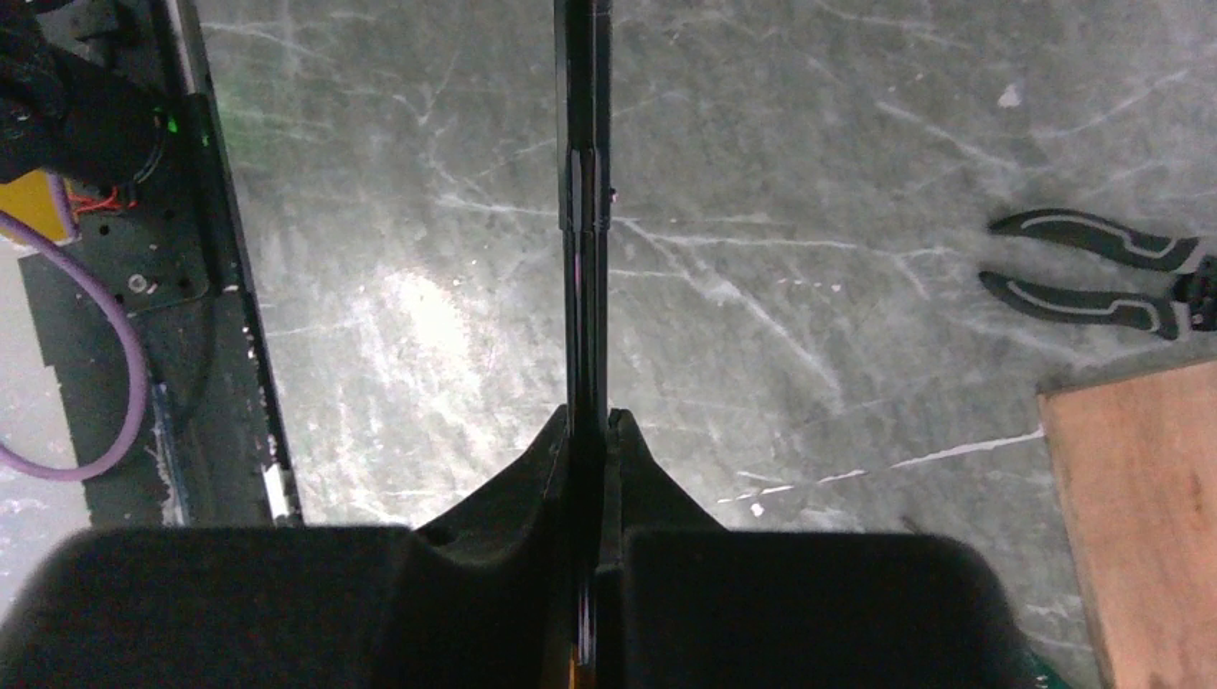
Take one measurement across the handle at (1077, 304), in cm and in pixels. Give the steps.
Physical span ≈ 9.6 cm
Edges: (987, 289), (1176, 321)
Span in the image = √((1176 - 987)² + (321 - 289)²) = 192 px
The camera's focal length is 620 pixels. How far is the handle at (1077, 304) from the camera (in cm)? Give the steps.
Depth = focal length × physical span / span in the image = 620 × 9.6 / 192 = 31.0 cm
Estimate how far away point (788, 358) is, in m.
0.339
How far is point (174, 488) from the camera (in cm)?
35.8
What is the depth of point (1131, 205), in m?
0.327
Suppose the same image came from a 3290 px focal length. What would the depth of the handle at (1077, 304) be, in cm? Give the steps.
Depth = focal length × physical span / span in the image = 3290 × 9.6 / 192 = 164.5 cm
